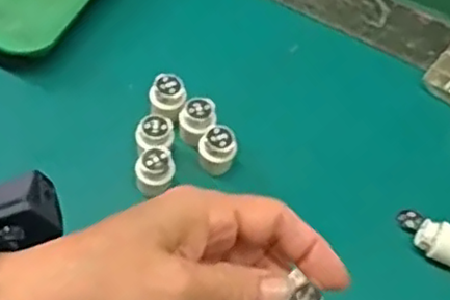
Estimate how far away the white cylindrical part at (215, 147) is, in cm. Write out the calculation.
Opposite edges: (216, 123), (216, 176)
Physical size ≈ 3.1 cm
Size in pixels = 176 − 123 = 53 px
Focal length ≈ 690 px
Distance from the camera = focal length × physical size / size in pixels = 690 × 3.1 / 53 = 40.4 cm
